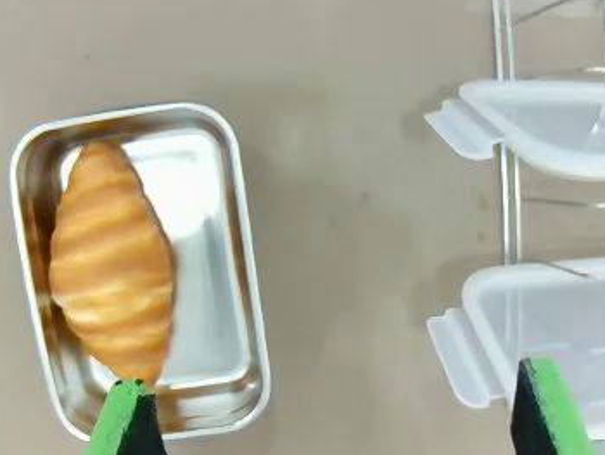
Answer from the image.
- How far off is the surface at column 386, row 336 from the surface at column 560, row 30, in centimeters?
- 23.9 centimetres
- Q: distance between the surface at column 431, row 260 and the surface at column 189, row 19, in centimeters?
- 21.6 centimetres
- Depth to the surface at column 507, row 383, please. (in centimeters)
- 28.4 centimetres
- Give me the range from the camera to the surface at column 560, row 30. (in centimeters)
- 38.9 centimetres
